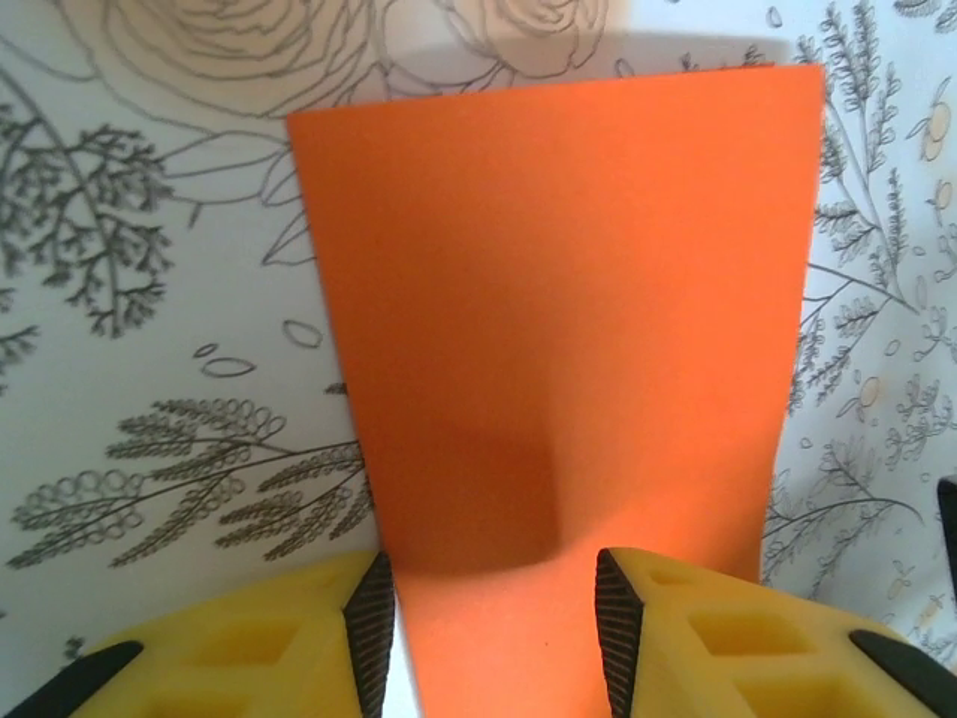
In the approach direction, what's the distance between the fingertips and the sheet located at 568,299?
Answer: The sheet located at 568,299 is 21 millimetres ahead.
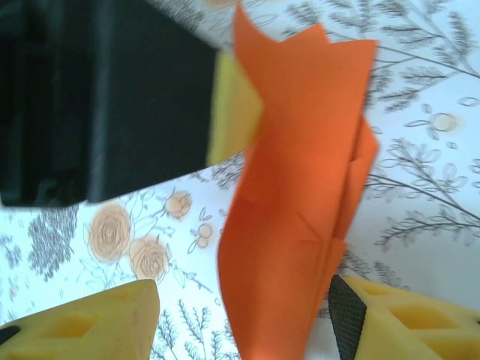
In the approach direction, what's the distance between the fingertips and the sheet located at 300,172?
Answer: The sheet located at 300,172 is 66 millimetres ahead.
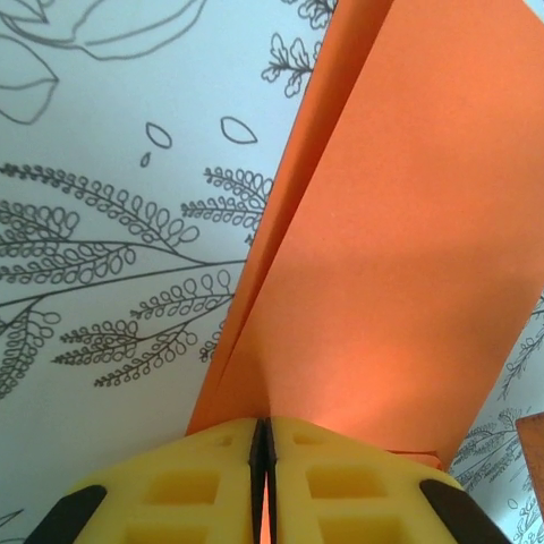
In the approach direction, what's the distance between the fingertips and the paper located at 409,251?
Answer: The paper located at 409,251 is 25 millimetres ahead.
